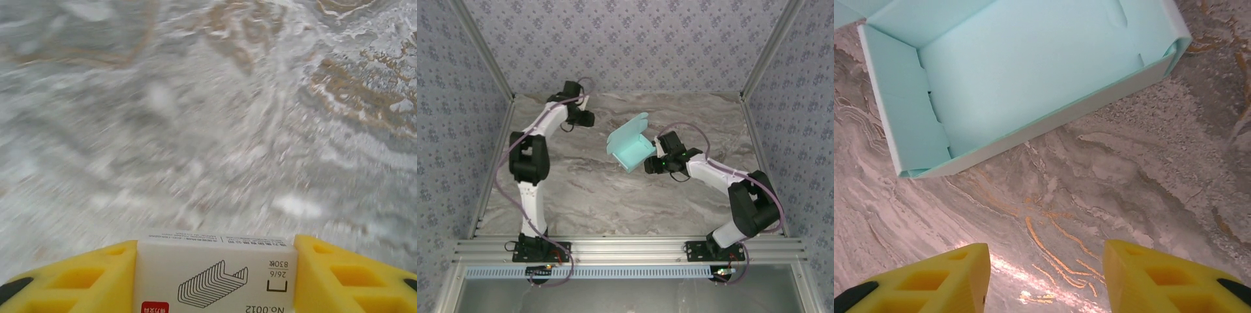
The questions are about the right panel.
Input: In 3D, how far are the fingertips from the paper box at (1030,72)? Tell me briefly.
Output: My estimate: 12 cm.
